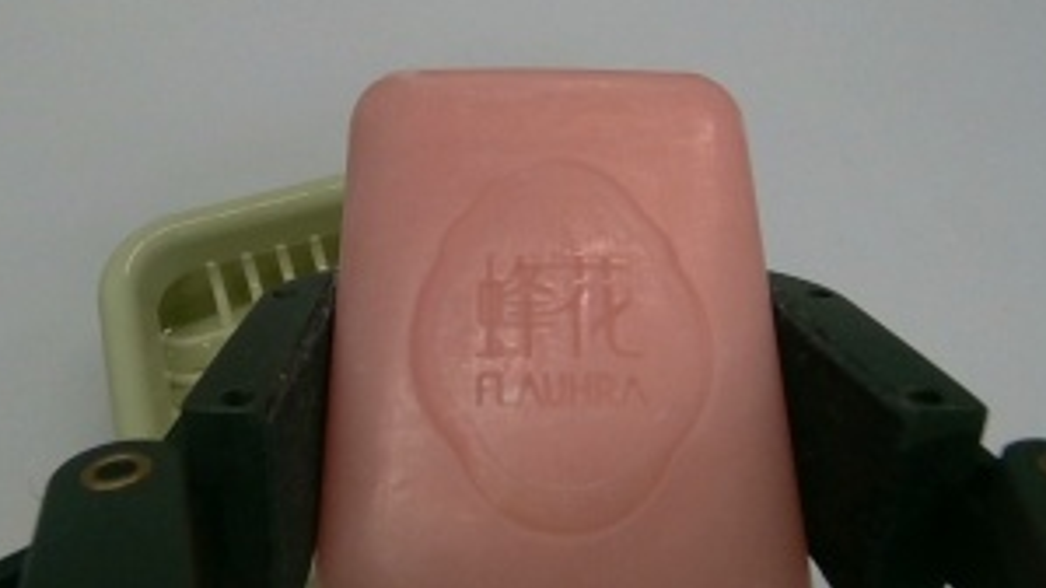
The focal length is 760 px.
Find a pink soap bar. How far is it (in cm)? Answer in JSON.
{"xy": [561, 554], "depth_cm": 6.8}
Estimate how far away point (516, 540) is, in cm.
6.9
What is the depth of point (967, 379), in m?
0.21
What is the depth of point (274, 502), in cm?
6.6
